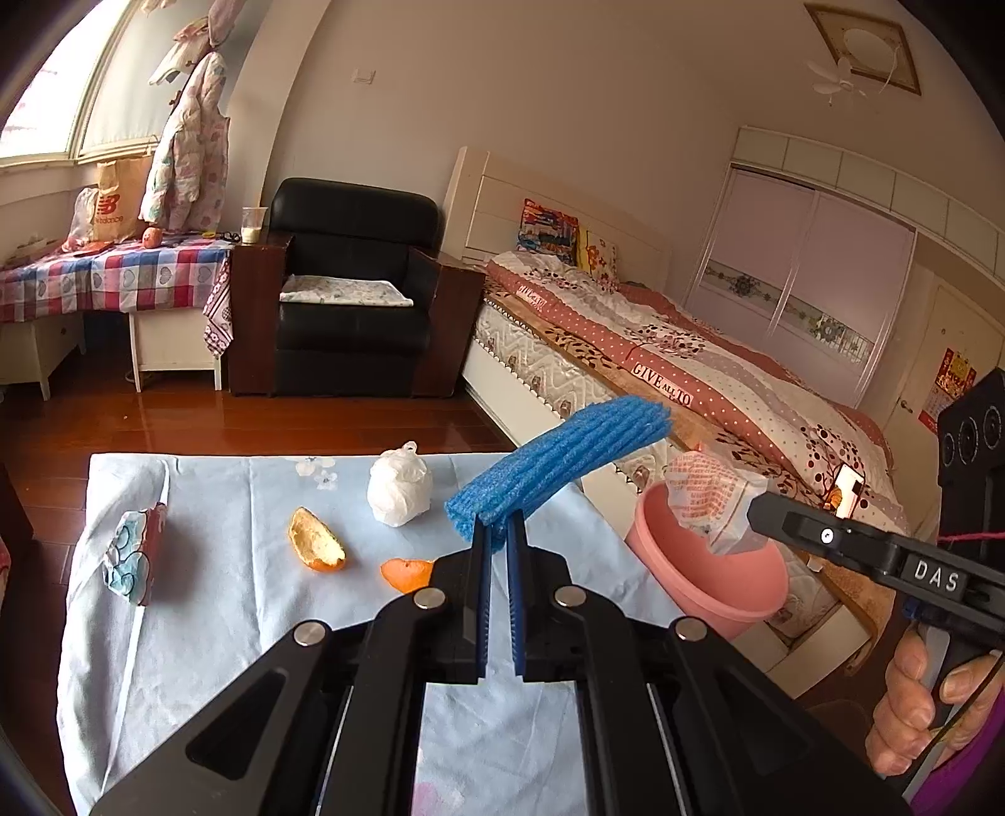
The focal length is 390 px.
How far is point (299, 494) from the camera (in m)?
0.314
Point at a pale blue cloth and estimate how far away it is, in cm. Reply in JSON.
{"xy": [500, 740], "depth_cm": 18.8}
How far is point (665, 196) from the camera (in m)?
2.327
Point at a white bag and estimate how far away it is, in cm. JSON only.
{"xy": [399, 488], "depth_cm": 30.5}
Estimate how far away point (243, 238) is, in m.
0.964
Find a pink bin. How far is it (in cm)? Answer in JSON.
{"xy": [738, 590], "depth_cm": 42.7}
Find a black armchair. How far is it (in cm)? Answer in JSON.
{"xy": [350, 230], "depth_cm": 148.0}
